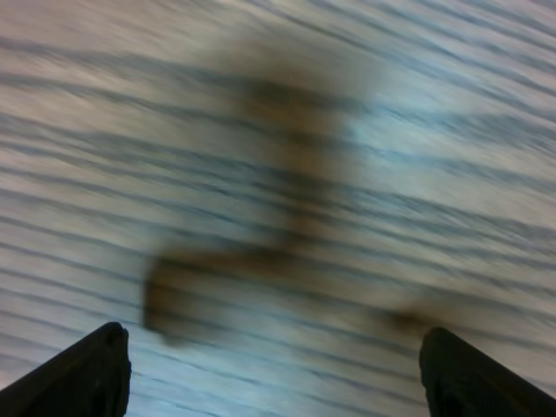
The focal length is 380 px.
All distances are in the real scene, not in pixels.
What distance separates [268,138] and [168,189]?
0.096 feet

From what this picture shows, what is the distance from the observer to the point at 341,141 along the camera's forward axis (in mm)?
94

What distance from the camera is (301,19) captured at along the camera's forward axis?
0.296 feet

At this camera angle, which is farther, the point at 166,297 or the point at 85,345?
the point at 166,297

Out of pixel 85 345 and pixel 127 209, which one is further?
pixel 127 209

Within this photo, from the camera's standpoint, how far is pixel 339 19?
0.294 ft

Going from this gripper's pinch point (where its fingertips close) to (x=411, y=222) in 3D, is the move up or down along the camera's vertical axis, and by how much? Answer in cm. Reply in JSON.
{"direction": "up", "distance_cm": 3.1}

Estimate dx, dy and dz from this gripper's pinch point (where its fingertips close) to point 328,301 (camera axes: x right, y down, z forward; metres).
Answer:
(0.012, -0.009, 0.007)

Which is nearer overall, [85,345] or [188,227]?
[85,345]

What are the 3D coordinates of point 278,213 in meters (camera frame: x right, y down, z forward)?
(0.000, 0.001, 0.098)

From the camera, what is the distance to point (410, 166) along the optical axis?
0.094 m

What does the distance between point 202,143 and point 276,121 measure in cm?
2.0

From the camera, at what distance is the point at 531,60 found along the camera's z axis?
0.088 metres

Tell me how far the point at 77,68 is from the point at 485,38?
101 mm

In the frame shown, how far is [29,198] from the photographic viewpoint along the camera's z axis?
10.2 centimetres

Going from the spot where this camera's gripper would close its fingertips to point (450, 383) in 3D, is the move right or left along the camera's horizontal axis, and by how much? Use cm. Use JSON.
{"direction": "right", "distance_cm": 3.6}

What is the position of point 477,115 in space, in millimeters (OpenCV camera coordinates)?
(49, -23, 91)

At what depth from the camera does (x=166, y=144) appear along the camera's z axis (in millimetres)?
97

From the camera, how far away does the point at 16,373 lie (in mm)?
112

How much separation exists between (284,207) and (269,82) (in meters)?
0.032

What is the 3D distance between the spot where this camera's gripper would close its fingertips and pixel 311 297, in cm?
1.5

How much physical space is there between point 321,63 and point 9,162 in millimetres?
86

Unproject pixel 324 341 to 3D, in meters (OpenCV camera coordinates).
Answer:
(0.013, 0.037, 0.103)

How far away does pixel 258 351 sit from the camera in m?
0.105
